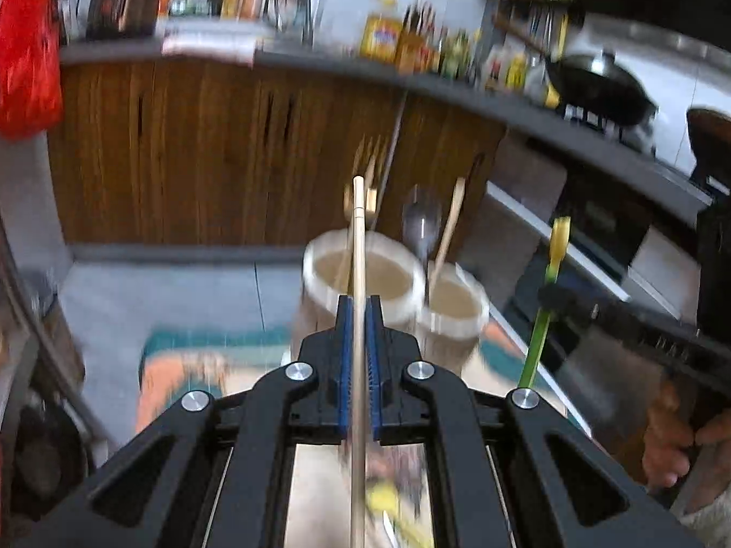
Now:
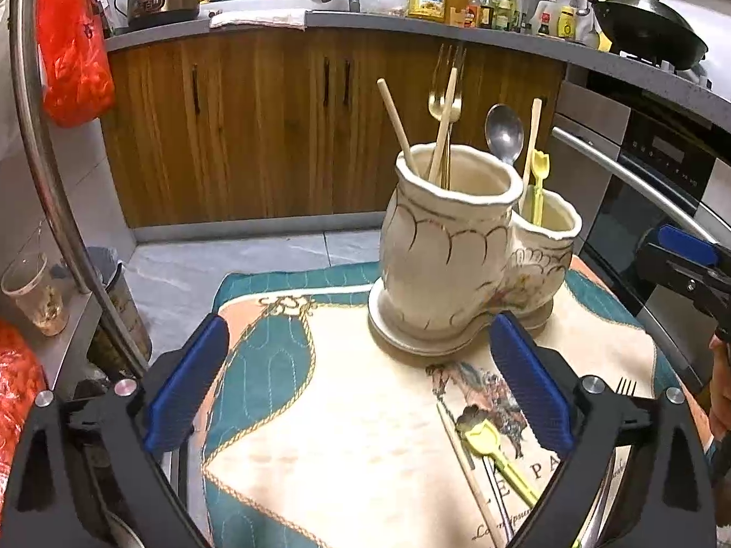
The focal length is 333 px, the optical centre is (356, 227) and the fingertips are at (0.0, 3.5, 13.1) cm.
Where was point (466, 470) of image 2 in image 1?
[366, 525]
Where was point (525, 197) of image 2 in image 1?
[435, 284]
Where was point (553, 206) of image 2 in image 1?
[461, 291]
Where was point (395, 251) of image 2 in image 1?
[298, 335]
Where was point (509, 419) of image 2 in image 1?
[410, 488]
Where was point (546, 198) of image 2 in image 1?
[457, 280]
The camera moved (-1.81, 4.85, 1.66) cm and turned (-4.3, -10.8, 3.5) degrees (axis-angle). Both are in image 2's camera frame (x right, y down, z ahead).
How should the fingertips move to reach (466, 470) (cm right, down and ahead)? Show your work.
Same point in image 1: (366, 525)
Lens distortion: too large to triangulate
Depth ≈ 17.2 cm
Right of the camera ≈ 7.5 cm
Down from the camera ≈ 16.5 cm
From the fingertips = (right, down, depth) - fingertips = (7.5, 16.5, 17.2) - (0.0, 3.5, 13.1) = (7.5, 13.0, 4.1) cm
Would the fingertips close on that exact spot? no
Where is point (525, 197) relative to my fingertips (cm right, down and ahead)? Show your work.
Same point in image 1: (435, 284)
Lens distortion: too large to triangulate
Depth ≈ 26.9 cm
Right of the camera ≈ 15.1 cm
Down from the camera ≈ -2.7 cm
From the fingertips = (right, down, depth) - fingertips = (15.1, -2.7, 26.9) - (0.0, 3.5, 13.1) = (15.1, -6.2, 13.8) cm
Would the fingertips close on that exact spot? no
